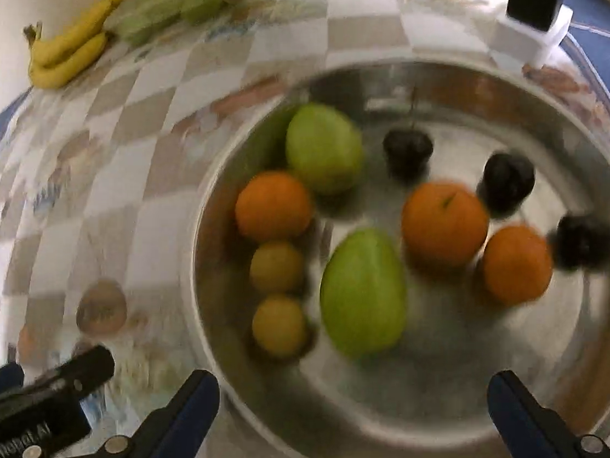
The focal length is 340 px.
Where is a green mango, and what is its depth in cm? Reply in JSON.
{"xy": [363, 292], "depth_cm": 12.5}
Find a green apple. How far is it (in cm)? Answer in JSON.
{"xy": [323, 143], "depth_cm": 15.2}
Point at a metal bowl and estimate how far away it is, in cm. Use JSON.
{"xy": [396, 425], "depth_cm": 13.9}
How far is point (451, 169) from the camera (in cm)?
17.6
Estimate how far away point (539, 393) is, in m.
0.135
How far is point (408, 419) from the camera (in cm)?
14.0
